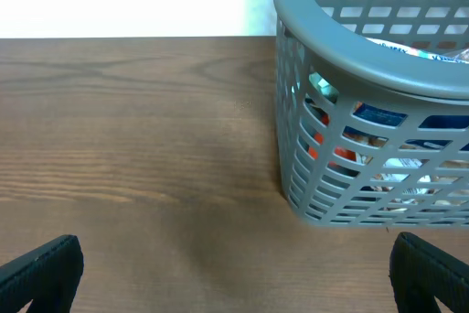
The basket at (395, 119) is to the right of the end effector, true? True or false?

true

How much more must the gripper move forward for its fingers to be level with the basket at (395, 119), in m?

Looks like 0.084 m.

